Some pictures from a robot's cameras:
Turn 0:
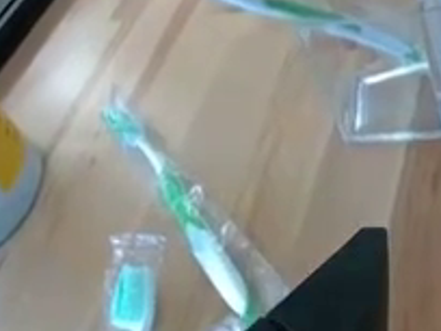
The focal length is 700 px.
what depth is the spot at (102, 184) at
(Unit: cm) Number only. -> 45.1
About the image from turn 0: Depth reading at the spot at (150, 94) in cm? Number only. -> 49.3
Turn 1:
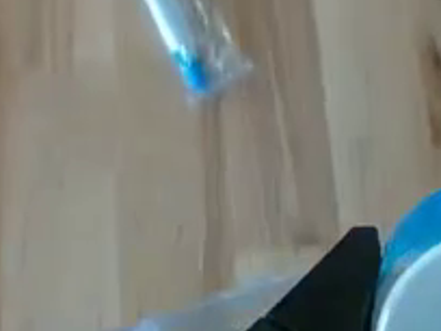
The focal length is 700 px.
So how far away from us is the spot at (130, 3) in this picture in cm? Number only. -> 32.7
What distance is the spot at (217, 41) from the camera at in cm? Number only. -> 31.7
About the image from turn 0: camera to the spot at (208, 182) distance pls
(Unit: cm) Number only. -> 41.1
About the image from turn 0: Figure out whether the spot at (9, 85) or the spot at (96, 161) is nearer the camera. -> spot at (96, 161)
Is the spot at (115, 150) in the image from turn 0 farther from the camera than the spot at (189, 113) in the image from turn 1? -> yep
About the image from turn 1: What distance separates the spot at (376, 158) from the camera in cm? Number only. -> 29.3
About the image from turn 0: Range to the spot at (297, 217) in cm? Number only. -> 36.1
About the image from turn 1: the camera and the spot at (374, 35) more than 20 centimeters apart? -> yep
